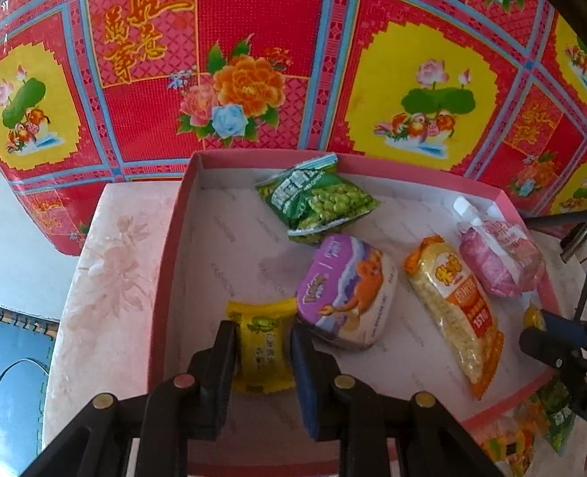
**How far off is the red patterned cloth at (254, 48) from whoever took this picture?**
121 mm.

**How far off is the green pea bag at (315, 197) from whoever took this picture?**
151 mm.

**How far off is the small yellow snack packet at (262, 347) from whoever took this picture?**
105 mm.

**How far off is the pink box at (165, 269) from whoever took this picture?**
110 mm.

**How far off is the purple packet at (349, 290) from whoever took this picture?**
130 mm.

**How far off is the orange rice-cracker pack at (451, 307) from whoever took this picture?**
133 mm.

